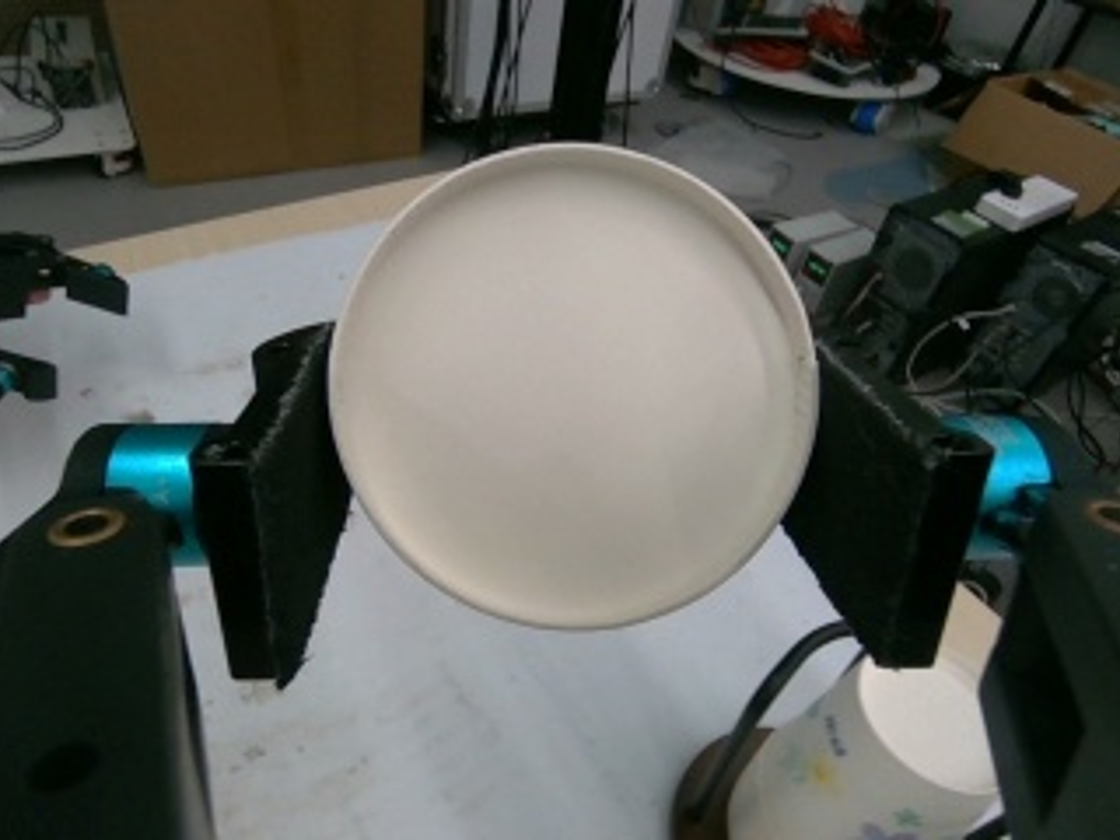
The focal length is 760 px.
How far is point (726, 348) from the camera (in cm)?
9.6
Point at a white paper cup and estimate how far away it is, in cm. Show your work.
Position in the image: (572, 379)
Endpoints: (330, 386), (817, 386)
Apparent size = 817 - 330 = 487 px
True size ≈ 5.9 cm
Depth = focal length · true size / apparent size = 760 · 5.9 / 487 = 9.2 cm
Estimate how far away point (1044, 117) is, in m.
2.107
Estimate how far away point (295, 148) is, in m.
2.008
